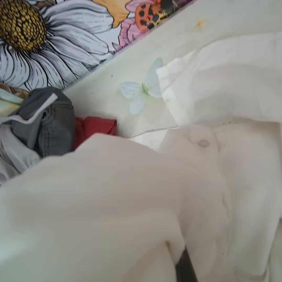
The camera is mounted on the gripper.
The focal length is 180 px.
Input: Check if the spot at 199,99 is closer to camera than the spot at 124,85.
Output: Yep.
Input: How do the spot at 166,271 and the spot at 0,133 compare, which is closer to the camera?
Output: spot at 166,271
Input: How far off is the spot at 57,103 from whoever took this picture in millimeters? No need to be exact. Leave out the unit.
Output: 322
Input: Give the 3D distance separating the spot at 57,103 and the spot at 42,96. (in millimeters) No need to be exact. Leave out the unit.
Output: 62
